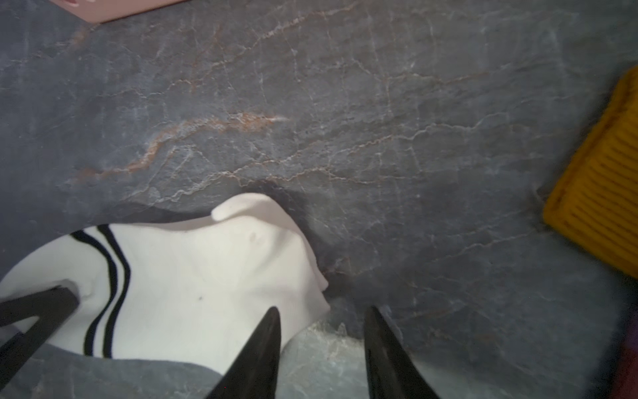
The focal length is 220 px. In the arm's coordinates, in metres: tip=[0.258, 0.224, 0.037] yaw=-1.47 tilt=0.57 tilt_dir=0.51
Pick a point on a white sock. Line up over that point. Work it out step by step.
White sock: pixel (180, 286)
Where the gripper would land: (333, 297)
Gap right in the picture ≈ -0.093 m
Gap up in the picture ≈ -0.001 m
Picture right, in the arm's axes = (cos(yaw), sin(yaw)) = (cos(-1.47), sin(-1.47)) = (0.101, -0.995)
Picture up, in the arm's axes = (-sin(yaw), cos(yaw)) = (0.995, 0.101)
Move = gap right · picture right + gap up · picture up = -0.093 · (0.101, -0.995) + (-0.001) · (0.995, 0.101) = (-0.010, 0.092) m
New position = tip + move = (0.258, 0.224) + (-0.010, 0.092) = (0.248, 0.316) m
Distance to move = √((-0.010)² + 0.092²) = 0.093 m
Lined up before moving (within 0.02 m)? 0.093 ≥ 0.02, so no
